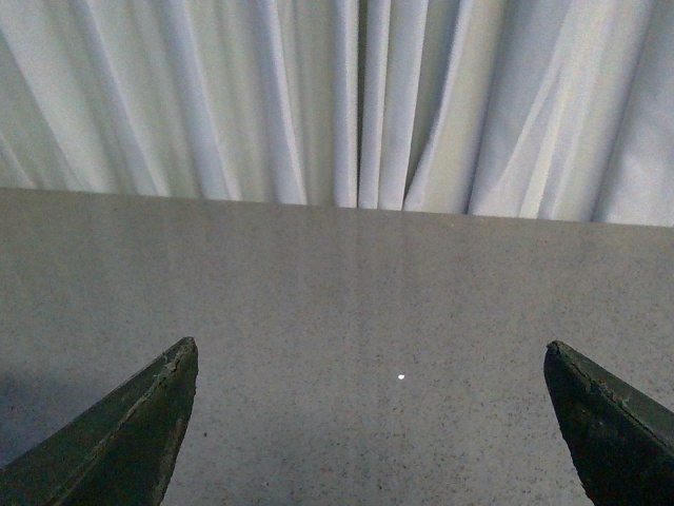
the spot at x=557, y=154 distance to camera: 57.7 centimetres
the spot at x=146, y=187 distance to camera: 76.2 centimetres
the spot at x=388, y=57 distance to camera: 54.0 centimetres
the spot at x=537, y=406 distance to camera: 35.1 centimetres
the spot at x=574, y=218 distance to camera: 64.3 centimetres
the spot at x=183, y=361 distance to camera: 9.0 centimetres
